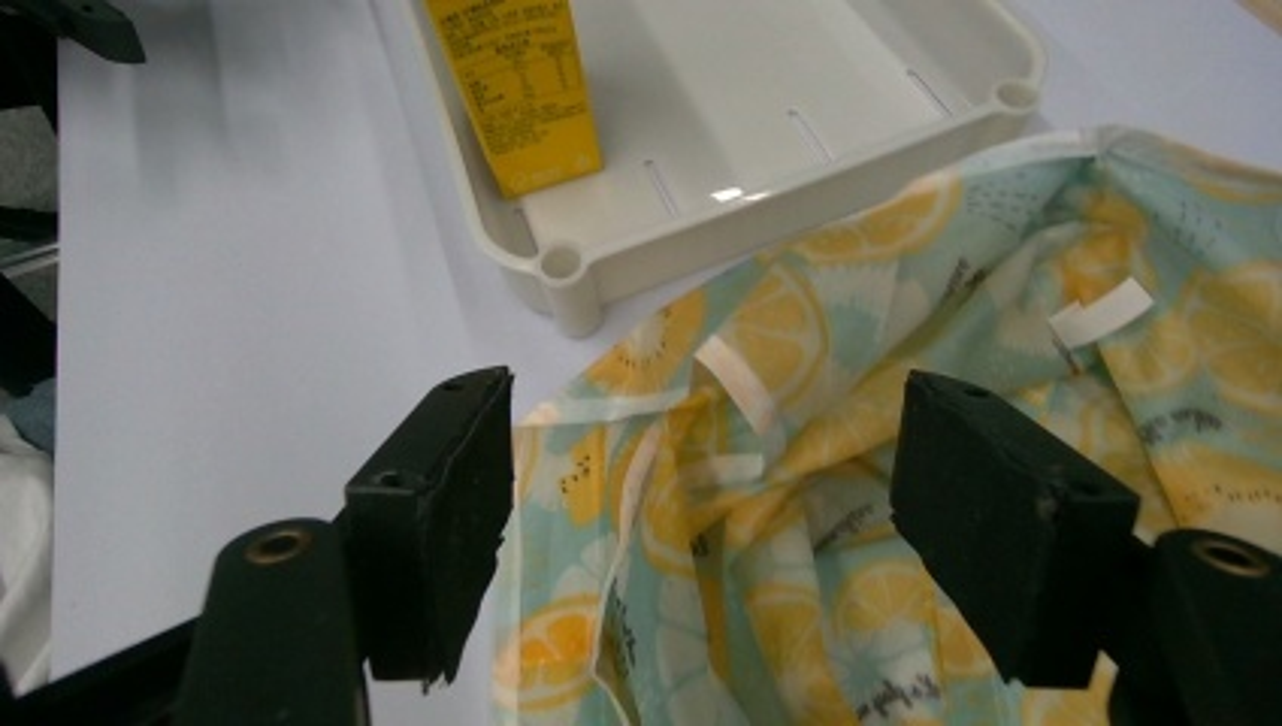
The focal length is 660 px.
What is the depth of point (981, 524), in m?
0.077
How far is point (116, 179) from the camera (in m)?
0.289
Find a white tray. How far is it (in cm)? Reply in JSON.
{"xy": [781, 104], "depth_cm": 27.3}
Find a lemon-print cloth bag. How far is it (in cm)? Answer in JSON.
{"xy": [724, 597], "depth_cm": 14.5}
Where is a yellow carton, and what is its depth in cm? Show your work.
Position in the image: (509, 43)
Edges: (466, 100), (579, 64)
Apparent size = √((579 − 466)² + (100 − 64)²) = 119 px
True size ≈ 3.9 cm
Depth = focal length × true size ÷ apparent size = 660 × 3.9 ÷ 119 = 21.6 cm
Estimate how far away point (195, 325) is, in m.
0.251
